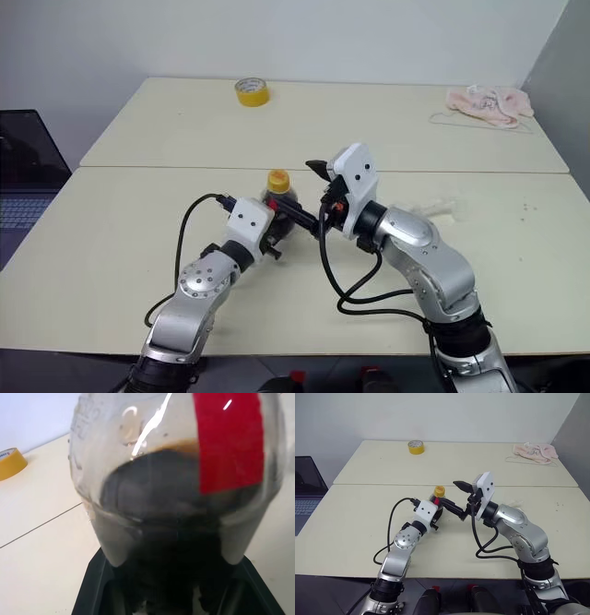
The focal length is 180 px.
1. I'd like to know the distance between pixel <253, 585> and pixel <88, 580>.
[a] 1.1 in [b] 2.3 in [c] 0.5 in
b
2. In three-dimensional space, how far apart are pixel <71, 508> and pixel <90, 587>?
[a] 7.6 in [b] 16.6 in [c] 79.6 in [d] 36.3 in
a
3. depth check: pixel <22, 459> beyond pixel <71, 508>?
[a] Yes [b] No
a
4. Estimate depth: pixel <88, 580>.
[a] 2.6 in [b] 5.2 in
a
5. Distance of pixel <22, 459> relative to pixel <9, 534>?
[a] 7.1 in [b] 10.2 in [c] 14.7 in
b
